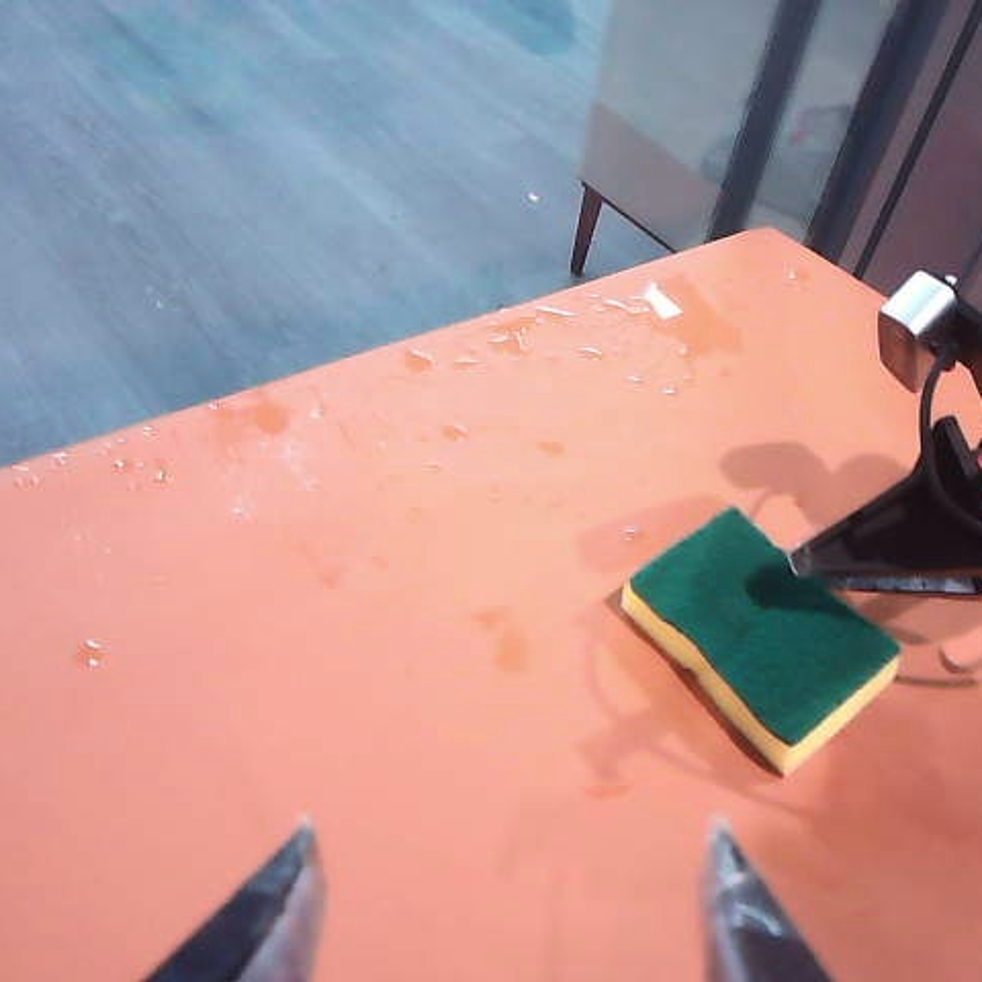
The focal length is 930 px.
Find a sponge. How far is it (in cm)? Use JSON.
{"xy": [762, 637], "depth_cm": 39.9}
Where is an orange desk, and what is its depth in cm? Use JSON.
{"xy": [340, 676], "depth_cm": 37.6}
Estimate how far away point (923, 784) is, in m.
0.40
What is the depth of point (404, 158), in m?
2.11
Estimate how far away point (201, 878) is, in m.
0.31
